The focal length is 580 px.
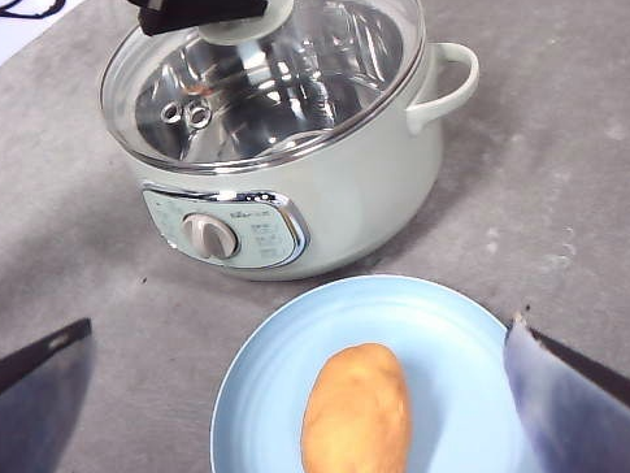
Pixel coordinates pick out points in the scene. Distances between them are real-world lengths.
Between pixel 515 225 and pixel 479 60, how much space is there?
213 millimetres

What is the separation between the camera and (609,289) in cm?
39.7

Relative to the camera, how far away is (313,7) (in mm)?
465

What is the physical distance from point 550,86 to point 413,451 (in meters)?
0.35

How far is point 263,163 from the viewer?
1.154 ft

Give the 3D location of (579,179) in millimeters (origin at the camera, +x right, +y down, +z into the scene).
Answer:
(205, -44, 460)

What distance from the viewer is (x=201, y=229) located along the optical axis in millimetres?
383

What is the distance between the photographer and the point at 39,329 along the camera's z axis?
0.49 metres

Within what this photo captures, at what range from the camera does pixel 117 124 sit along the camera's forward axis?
0.42m

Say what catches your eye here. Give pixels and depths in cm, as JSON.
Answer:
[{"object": "steamer", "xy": [344, 211], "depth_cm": 39.1}]

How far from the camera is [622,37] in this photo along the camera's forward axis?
21.73 inches

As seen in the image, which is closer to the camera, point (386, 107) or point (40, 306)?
point (386, 107)

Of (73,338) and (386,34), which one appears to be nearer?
(73,338)

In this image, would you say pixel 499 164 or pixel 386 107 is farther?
pixel 499 164

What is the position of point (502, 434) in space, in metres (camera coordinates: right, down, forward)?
(0.109, 0.116, 0.350)

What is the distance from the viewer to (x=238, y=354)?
0.40 meters

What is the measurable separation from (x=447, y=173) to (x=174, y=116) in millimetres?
232

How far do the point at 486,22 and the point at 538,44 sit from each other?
0.07m
